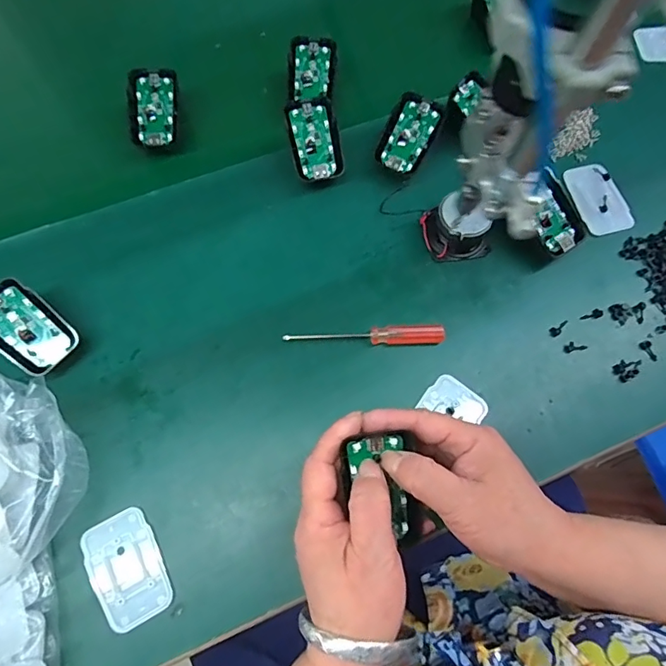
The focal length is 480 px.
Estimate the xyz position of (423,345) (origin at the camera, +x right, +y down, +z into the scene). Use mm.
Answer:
(72, 10, 382)

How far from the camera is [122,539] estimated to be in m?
0.328

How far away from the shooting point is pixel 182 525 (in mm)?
334

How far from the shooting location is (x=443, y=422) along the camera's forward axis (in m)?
0.280

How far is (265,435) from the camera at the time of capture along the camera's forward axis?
35.9cm

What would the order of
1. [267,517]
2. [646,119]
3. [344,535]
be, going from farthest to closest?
[646,119] > [267,517] > [344,535]

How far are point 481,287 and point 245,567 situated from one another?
0.930 ft

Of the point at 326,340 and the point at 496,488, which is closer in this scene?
the point at 496,488

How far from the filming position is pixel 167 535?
332 millimetres

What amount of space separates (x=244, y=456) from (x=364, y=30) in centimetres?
50.8

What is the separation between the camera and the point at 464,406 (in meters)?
0.366

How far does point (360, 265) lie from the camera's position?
0.408 m

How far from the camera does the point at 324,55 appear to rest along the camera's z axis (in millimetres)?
451

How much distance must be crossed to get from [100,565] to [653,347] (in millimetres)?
450

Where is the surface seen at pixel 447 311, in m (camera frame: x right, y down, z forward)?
(0.094, -0.018, 0.393)

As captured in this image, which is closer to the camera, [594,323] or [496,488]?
[496,488]

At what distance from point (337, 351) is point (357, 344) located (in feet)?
0.057

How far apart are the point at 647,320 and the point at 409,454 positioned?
0.882 feet

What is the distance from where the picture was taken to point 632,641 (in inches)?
9.41

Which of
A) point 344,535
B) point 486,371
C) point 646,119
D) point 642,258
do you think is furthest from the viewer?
point 646,119

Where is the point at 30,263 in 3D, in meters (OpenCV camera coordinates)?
(-0.255, -0.058, 0.402)

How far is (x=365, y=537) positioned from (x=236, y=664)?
1.024ft
